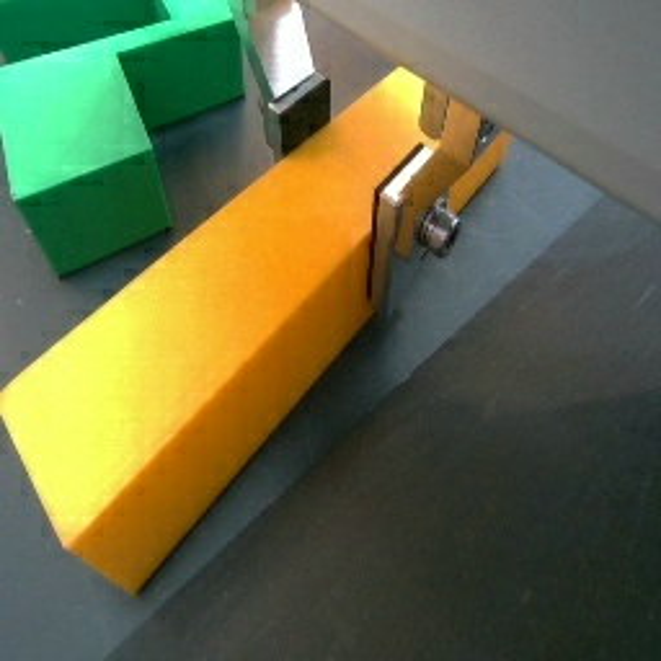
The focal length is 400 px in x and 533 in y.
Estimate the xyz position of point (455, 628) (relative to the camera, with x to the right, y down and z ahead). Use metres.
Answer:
(0.020, 0.034, 0.061)

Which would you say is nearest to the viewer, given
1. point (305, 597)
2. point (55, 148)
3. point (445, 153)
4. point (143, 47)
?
point (305, 597)

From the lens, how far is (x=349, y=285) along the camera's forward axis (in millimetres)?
118

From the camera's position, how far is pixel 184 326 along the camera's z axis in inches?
3.84

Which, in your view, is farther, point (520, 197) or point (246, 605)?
point (520, 197)

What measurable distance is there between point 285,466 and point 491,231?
11.8cm

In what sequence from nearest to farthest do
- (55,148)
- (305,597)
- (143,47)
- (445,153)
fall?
(305,597) → (445,153) → (55,148) → (143,47)

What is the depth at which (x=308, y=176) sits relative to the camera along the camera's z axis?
0.407 ft

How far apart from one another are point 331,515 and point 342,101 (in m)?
0.17

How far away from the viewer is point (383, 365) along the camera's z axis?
5.69 inches

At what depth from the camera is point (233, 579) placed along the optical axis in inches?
3.75

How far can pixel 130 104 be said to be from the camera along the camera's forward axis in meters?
0.15

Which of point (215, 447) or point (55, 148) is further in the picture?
point (55, 148)

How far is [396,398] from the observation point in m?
0.12

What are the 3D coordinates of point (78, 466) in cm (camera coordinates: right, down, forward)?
(-5.0, 2.1, 8.2)

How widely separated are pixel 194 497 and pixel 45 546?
49 mm

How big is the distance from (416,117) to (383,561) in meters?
0.11

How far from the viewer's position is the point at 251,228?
4.43 inches

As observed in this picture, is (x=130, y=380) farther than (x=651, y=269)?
No

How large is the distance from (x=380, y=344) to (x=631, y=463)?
0.286 ft

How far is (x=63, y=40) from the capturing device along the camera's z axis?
19.4cm

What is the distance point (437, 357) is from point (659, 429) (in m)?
0.07

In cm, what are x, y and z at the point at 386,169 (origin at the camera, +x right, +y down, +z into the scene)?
(2.0, -3.8, 12.7)
